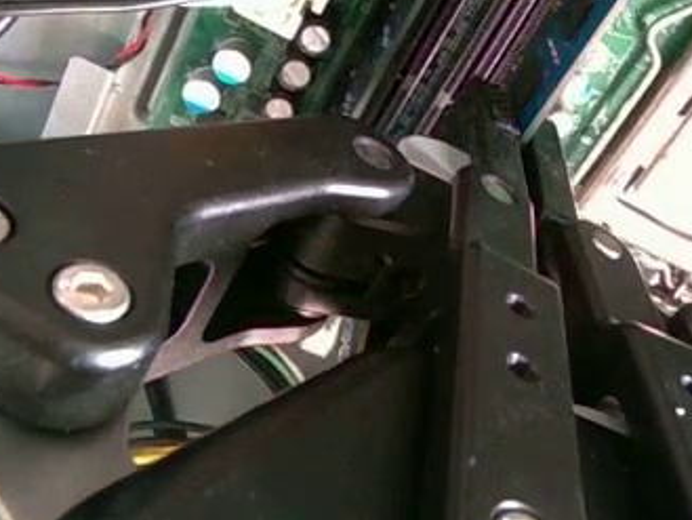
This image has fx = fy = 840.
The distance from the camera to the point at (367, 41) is 166 mm.
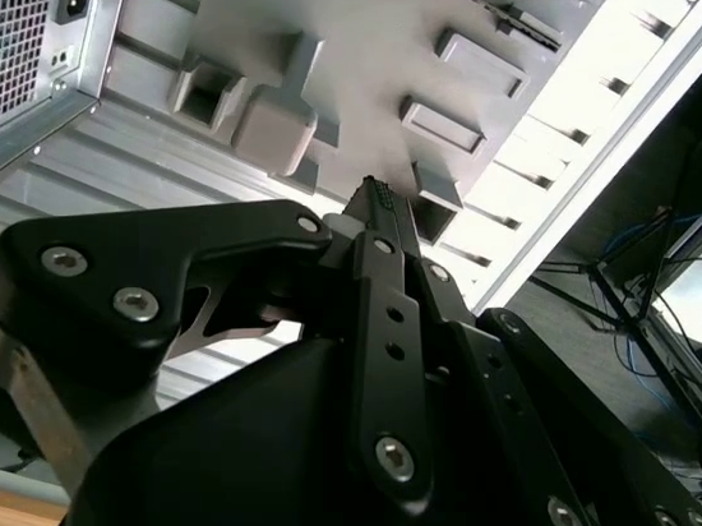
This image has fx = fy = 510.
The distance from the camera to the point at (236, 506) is 59 mm.
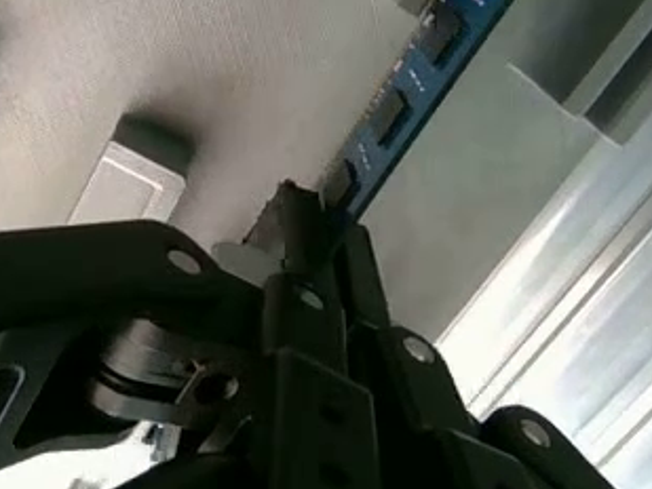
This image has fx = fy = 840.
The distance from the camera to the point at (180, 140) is 175 mm.
